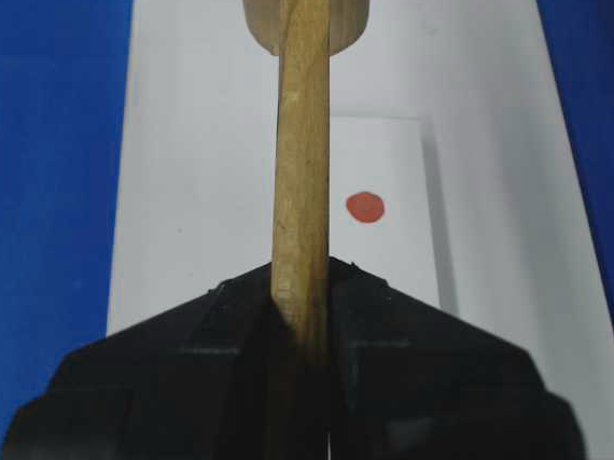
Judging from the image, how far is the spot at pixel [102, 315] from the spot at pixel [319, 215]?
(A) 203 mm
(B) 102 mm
(A) 203 mm
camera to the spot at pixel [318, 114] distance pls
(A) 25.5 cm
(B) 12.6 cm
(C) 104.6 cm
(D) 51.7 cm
(B) 12.6 cm
